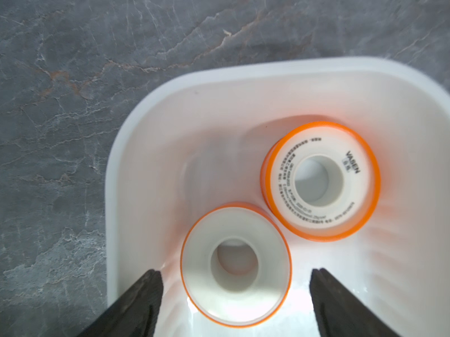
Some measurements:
Operator: Fingertip proximity: the storage box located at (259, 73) or the roll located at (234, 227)?
Robot: the roll
